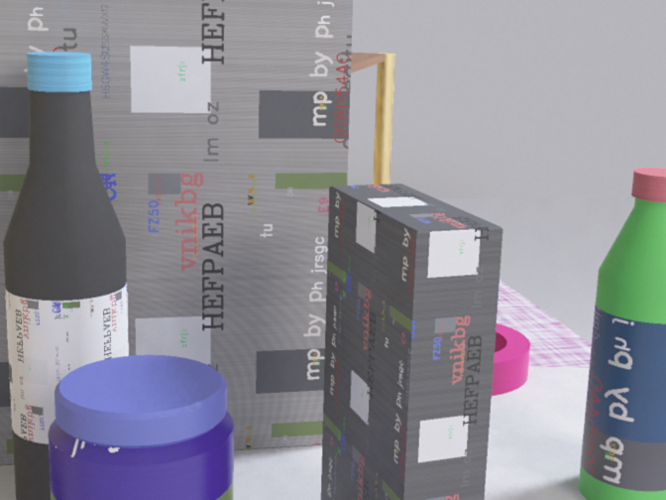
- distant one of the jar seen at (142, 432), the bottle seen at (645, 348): The bottle.
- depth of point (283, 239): 581 mm.
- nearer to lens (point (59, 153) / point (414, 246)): Point (414, 246).
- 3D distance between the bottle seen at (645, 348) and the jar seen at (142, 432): 262 mm.
